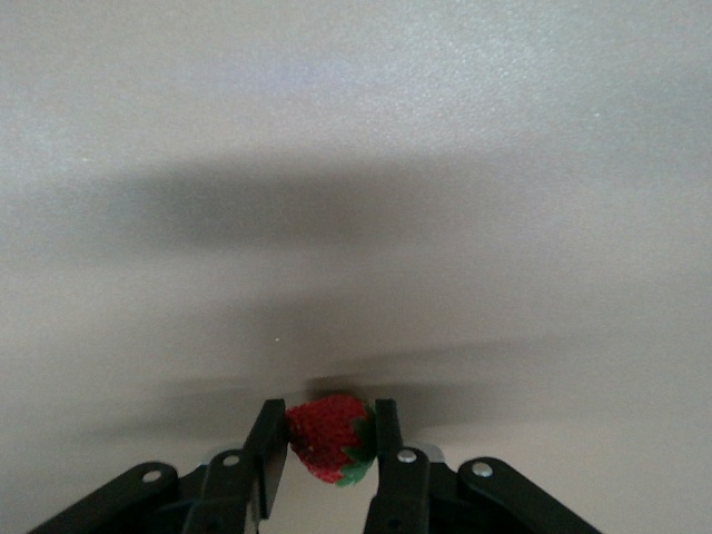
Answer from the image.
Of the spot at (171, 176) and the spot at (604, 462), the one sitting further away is the spot at (604, 462).
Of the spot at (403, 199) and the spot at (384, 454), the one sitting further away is the spot at (403, 199).
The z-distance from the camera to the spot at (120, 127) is 0.138 metres.
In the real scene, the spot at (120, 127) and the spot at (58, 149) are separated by 0.023 metres, point to point.
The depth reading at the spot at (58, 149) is 0.141 metres.
